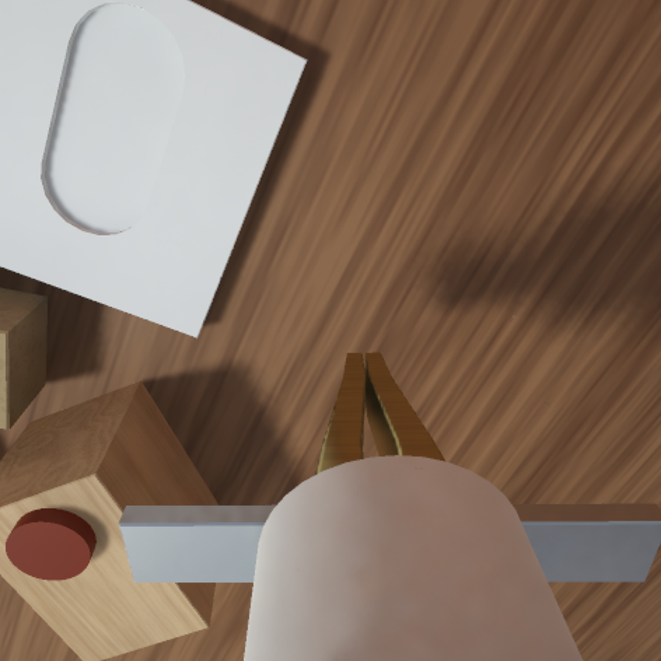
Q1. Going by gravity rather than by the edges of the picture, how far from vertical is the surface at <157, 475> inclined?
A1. About 0°

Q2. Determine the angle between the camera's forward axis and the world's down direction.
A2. About 26°

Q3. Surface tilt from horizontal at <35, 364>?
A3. About 90°

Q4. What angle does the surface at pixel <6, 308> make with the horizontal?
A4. About 90°

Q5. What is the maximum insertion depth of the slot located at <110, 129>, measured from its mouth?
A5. About 4 millimetres

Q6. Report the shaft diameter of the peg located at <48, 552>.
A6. About 31 millimetres

